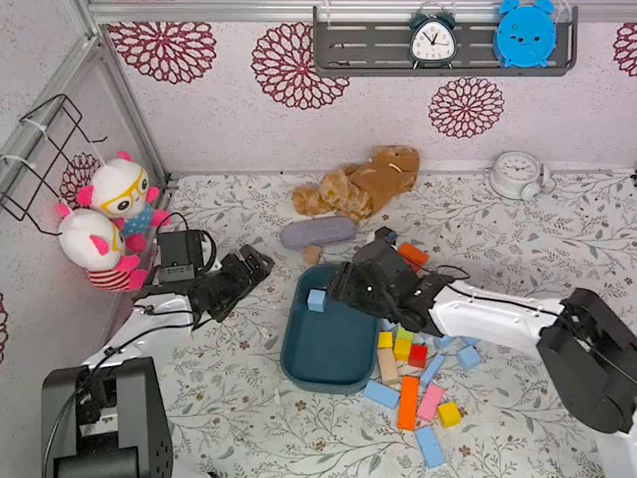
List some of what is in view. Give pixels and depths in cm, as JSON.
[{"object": "dark green alarm clock", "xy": [432, 37], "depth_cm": 91.8}, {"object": "yellow cube", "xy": [450, 416], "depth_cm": 85.6}, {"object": "pink block", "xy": [434, 395], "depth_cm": 88.8}, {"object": "brown teddy bear plush", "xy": [359, 189], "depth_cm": 107.8}, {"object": "blue alarm clock", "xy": [526, 33], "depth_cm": 91.6}]
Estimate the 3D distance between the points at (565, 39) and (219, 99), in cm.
72.3
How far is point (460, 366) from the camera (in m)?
0.925
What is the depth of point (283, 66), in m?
1.059
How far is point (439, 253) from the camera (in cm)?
109.4
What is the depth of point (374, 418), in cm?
87.0
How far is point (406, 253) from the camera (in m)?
1.100
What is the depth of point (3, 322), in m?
0.766
